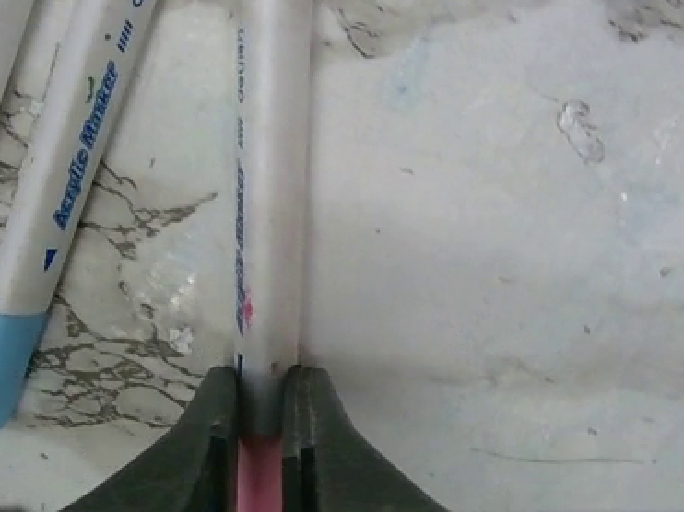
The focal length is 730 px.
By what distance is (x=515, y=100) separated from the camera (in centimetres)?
13.5

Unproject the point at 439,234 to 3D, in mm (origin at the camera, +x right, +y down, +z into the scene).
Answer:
(19, -4, 142)

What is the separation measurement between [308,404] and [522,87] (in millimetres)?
68

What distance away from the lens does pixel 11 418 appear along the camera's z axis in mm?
156

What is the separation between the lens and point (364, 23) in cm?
13.2

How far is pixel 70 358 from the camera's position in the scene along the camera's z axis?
0.151m

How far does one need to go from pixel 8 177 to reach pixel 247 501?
0.081 metres

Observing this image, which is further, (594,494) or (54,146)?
(594,494)

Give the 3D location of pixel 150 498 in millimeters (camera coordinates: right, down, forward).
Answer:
(-22, 27, 79)

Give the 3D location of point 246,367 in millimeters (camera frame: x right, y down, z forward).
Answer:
(-19, 22, 140)

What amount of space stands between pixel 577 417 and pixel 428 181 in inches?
2.30

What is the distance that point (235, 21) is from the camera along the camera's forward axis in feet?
0.436

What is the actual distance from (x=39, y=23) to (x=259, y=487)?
0.325 ft

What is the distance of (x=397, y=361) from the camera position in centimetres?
14.9

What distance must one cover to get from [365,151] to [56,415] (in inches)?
3.48

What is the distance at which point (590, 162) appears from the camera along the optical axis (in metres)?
0.137

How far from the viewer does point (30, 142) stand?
14.0cm

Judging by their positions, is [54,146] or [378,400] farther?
[378,400]

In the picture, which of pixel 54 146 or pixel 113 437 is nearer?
pixel 54 146

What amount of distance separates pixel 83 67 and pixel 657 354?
0.400 ft

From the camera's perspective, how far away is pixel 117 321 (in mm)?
149
